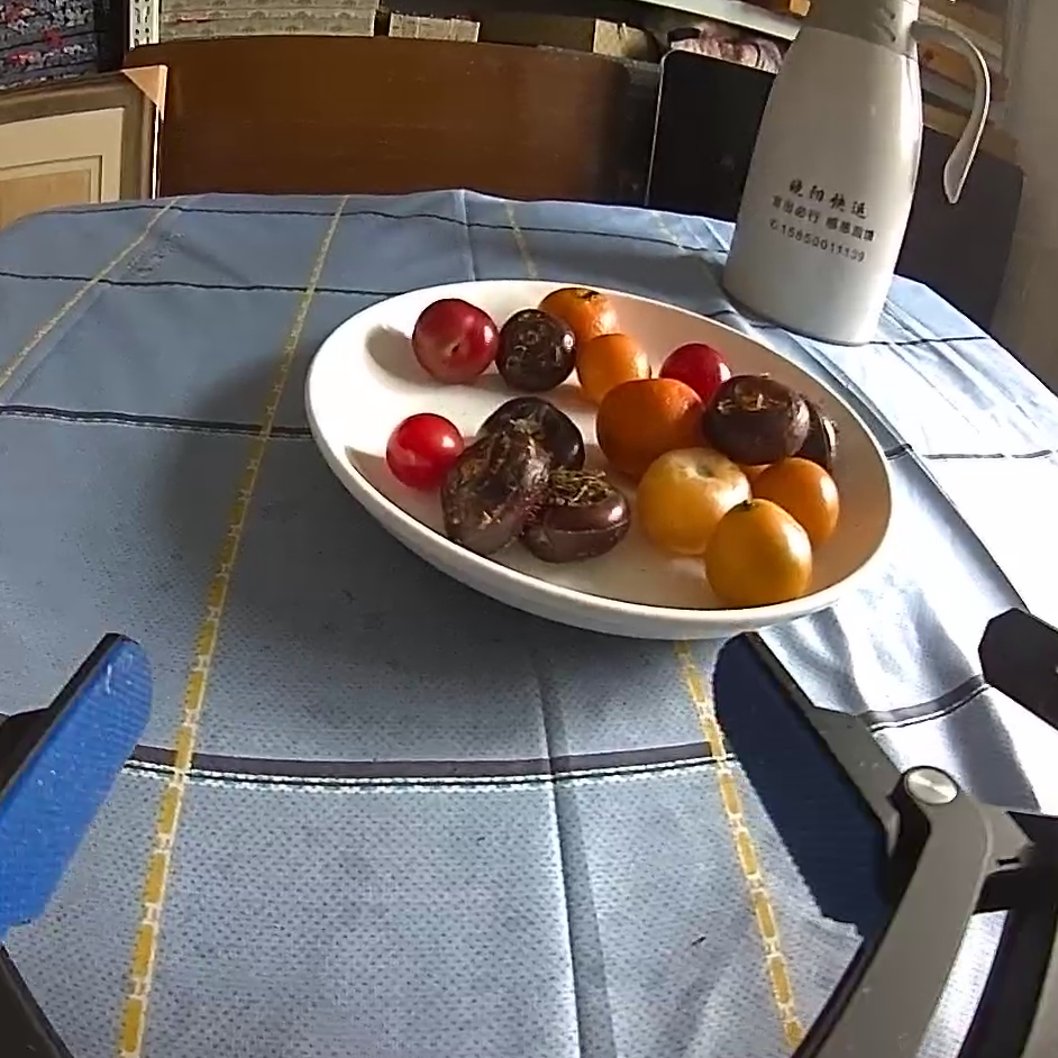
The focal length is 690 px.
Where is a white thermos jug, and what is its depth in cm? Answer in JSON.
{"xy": [830, 179], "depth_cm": 41.0}
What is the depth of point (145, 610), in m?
0.216
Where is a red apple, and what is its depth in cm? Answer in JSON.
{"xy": [455, 336], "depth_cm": 31.8}
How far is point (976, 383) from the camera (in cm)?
42.7
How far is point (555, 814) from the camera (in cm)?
16.9
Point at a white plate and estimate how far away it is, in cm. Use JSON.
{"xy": [368, 382], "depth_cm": 30.9}
